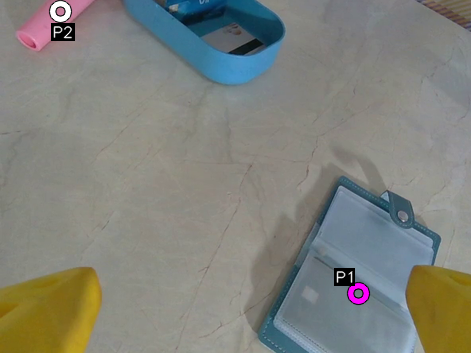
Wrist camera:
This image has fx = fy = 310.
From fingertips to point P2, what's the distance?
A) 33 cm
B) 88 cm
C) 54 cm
A

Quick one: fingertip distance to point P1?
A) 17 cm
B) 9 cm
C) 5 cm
A

